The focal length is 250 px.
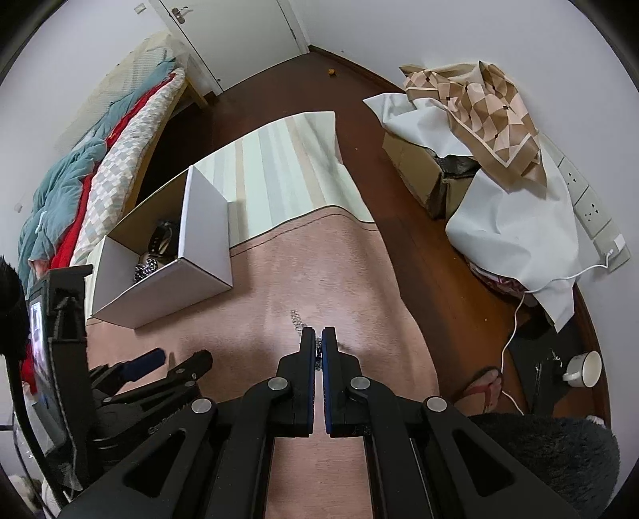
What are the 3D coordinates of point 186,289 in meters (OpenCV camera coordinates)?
(-0.120, 0.017, 0.205)

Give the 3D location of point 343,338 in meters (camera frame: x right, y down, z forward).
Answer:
(0.020, 0.050, 0.179)

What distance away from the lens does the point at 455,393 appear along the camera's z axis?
47.3 cm

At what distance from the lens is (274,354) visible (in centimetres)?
18.9

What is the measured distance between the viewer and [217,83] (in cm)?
157.8

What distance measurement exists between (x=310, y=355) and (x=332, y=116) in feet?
1.257

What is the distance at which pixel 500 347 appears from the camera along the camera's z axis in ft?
1.546

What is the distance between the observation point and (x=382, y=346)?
0.170 metres

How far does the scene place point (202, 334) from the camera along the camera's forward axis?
0.713 feet

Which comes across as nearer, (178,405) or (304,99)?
(178,405)

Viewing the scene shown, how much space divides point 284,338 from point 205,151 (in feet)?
4.744

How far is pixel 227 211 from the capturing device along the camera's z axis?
0.887ft

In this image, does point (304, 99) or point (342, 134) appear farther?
point (304, 99)

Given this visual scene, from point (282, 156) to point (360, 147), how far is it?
70.4 centimetres

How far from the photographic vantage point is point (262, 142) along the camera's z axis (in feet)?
1.016

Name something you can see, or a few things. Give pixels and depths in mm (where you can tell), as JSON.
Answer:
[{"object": "thin chain", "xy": [297, 319]}, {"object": "box", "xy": [167, 291], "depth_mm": 197}, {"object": "cup", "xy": [583, 369]}, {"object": "mat", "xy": [340, 260], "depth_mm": 205}]

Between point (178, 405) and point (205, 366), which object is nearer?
point (178, 405)

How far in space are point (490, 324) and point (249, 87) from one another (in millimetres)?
2121
